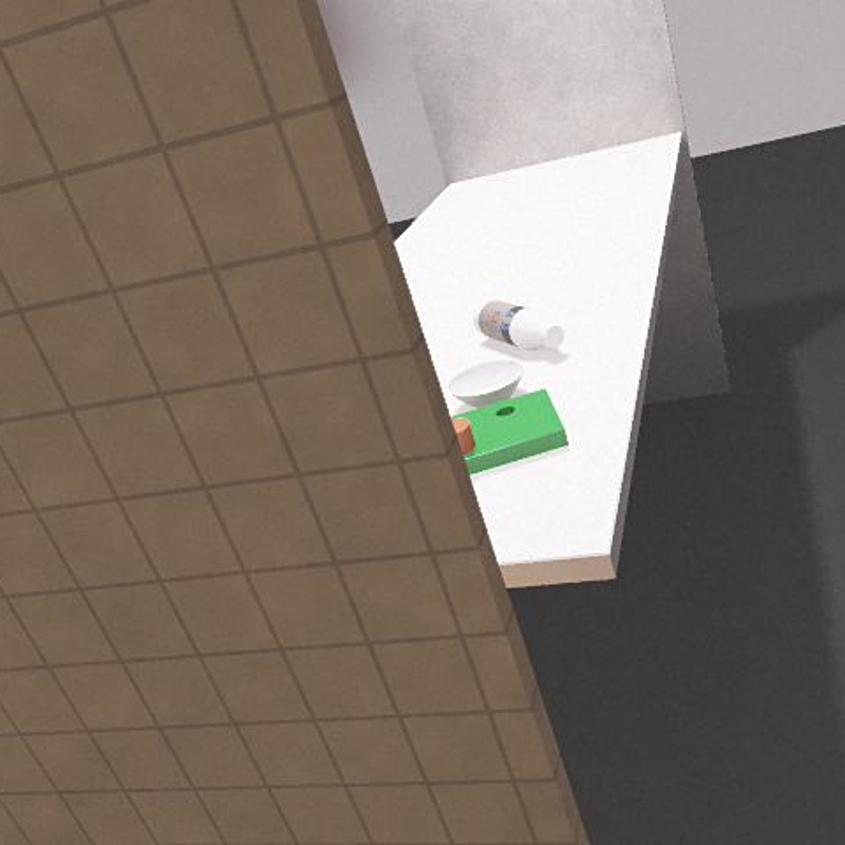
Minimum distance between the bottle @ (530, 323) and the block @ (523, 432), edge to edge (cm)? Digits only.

13.0

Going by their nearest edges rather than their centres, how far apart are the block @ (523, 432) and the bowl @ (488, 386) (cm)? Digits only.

1.2

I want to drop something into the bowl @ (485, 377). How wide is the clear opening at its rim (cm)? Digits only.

9.6

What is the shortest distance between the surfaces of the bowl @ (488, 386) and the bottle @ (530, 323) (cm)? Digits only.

6.5

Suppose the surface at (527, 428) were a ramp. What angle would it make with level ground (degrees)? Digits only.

0

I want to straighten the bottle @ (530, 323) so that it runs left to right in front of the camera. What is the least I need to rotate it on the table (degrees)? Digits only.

61

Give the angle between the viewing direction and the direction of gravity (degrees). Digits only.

66

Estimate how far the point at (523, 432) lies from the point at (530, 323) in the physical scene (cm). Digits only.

26.7

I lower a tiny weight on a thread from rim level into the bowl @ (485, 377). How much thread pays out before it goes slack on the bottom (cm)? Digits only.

2.7

